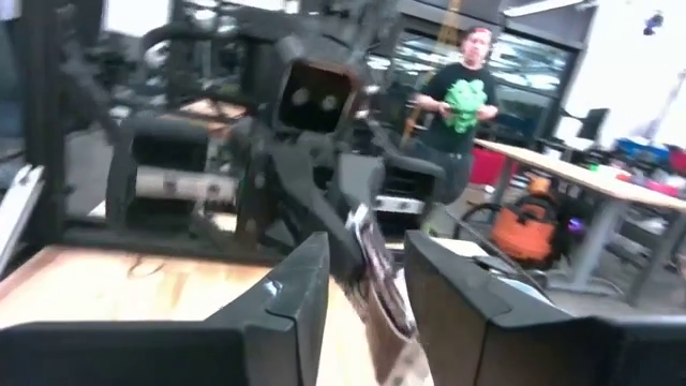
Which has the larger distance to the camera, the spot at pixel (x=596, y=220) or the spot at pixel (x=619, y=118)?
The spot at pixel (x=619, y=118).
what depth is the spot at pixel (x=581, y=202) at
Roughly 2.79 m.
what depth is the spot at pixel (x=135, y=316) at
Roughly 0.37 m.
Compare the spot at pixel (x=525, y=50) with the spot at pixel (x=301, y=229): which one is closer to the camera?
The spot at pixel (x=301, y=229).
From this vantage point, how far off is the spot at pixel (x=517, y=232)?
Roughly 2.88 m.
Between the spot at pixel (x=525, y=50) and the spot at pixel (x=517, y=232), how far is it?
Roughly 2.37 m.
